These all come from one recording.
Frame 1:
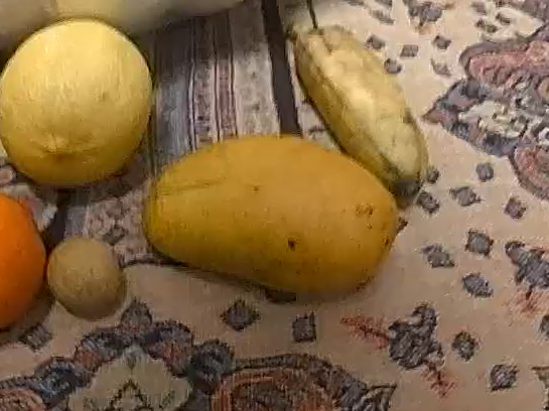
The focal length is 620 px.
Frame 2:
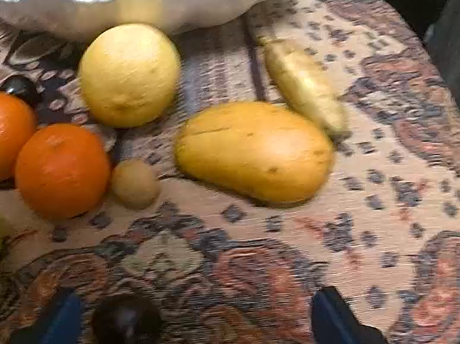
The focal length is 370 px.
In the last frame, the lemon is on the left.
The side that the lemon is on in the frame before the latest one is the left.
